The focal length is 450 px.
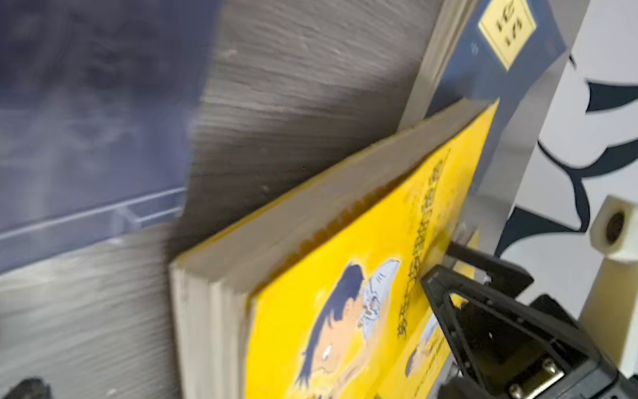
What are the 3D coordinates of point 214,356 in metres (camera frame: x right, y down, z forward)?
(-0.030, 0.041, 0.130)

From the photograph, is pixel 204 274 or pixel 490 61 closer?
pixel 204 274

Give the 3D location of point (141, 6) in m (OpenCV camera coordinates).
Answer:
(-0.035, -0.036, 0.082)

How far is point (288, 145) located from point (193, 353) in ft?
0.239

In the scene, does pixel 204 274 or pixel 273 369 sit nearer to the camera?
pixel 204 274

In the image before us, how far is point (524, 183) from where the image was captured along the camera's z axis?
0.730 meters

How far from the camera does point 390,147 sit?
0.207m

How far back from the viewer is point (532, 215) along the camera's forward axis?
2.391 ft

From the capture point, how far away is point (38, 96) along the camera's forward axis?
0.073 m

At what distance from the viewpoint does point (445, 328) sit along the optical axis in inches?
11.05

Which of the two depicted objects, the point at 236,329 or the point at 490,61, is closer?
the point at 236,329

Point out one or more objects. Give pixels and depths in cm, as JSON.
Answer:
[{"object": "yellow cartoon book", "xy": [319, 321], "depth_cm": 16.6}]

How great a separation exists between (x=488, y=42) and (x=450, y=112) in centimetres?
4.5

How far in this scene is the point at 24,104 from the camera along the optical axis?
0.071 meters

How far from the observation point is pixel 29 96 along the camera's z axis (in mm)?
71

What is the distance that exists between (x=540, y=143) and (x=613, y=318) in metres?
0.471

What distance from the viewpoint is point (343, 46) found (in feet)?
0.556

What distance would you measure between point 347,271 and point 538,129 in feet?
1.741
